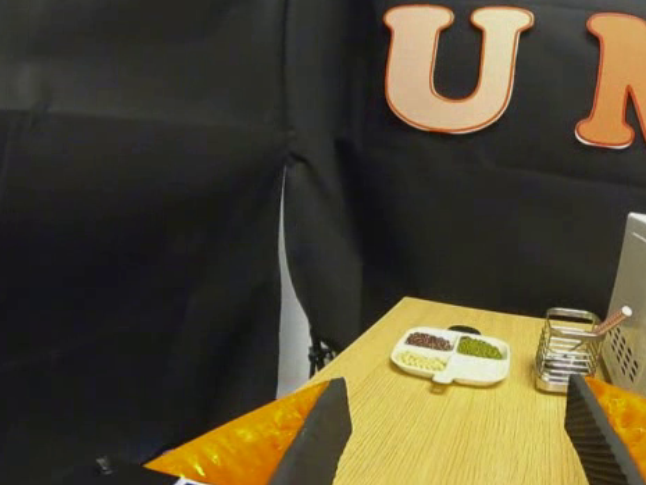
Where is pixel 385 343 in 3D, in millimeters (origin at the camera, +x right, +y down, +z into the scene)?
(84, 168, 627)

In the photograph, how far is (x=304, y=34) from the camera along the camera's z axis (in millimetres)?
1021

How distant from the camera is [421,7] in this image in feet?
2.812

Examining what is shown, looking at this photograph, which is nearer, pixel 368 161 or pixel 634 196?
pixel 634 196

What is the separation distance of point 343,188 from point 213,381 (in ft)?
1.988

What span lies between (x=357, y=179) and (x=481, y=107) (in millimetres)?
352

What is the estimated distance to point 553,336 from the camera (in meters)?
0.526

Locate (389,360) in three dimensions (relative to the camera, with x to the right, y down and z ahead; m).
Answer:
(0.081, 0.179, 0.570)

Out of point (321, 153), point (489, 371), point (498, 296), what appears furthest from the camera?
point (321, 153)

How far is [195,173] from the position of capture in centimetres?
82.8

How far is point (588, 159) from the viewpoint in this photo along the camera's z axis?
0.735 metres

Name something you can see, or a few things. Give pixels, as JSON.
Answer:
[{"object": "wire rack", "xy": [574, 350]}]

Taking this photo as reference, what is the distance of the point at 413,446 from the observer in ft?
1.239

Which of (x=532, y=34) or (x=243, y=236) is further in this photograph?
(x=243, y=236)

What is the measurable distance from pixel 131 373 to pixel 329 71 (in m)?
0.879

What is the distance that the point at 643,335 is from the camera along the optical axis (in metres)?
0.382

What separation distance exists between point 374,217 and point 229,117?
421mm

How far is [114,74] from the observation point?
628mm
